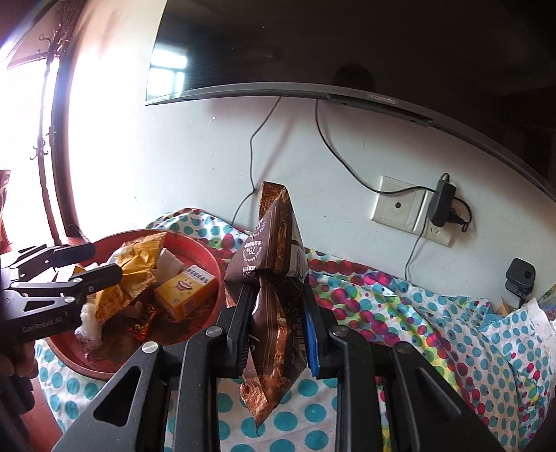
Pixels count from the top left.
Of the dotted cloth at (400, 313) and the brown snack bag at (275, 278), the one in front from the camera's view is the brown snack bag.
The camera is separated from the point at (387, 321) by 11.9 inches.
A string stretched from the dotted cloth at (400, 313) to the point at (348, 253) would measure 6.3 inches.
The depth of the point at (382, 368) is 2.4 inches.
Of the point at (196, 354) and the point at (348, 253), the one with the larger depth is the point at (348, 253).
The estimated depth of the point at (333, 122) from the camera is 13.0 inches.
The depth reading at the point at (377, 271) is 15.5 inches.
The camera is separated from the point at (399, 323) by 11.5 inches.
